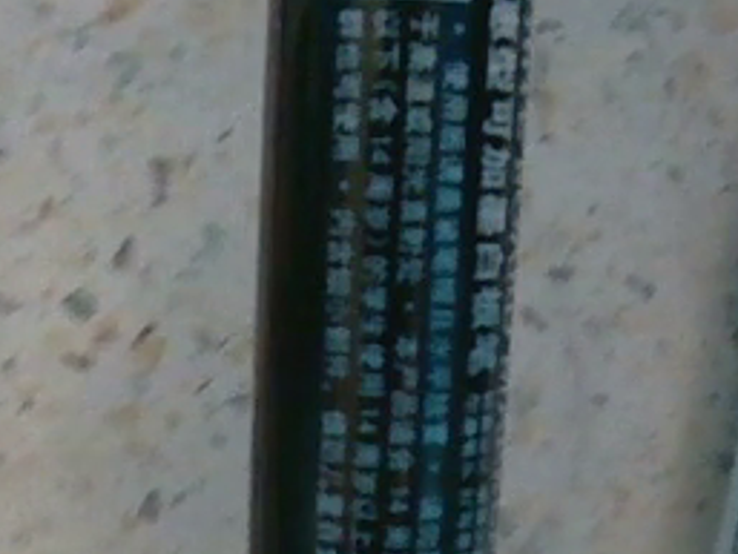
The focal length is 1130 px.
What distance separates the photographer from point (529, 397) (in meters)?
0.12

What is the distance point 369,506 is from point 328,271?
1.3cm

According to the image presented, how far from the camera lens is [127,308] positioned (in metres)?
0.12

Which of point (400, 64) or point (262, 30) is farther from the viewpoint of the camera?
point (262, 30)

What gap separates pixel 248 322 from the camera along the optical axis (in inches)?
4.67

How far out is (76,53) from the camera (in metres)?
0.12

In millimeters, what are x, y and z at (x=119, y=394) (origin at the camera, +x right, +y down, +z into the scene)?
(-26, 12, 117)

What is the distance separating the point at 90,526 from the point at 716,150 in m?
0.08

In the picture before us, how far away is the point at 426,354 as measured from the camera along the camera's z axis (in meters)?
0.06

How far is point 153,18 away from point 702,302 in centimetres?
6.5

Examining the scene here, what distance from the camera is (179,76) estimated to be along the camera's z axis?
0.12 metres

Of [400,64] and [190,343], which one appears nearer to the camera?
[400,64]

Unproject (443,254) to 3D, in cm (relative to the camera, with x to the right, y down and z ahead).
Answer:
(0.4, -0.1, 6.3)

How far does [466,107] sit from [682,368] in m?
0.07

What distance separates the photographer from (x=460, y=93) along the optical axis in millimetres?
63

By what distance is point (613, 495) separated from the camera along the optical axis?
0.12 metres

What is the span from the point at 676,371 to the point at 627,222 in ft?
0.06

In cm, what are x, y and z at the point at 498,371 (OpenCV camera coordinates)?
(0.8, 0.6, 6.6)

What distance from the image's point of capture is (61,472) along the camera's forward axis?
0.12 m

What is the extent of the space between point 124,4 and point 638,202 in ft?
0.19
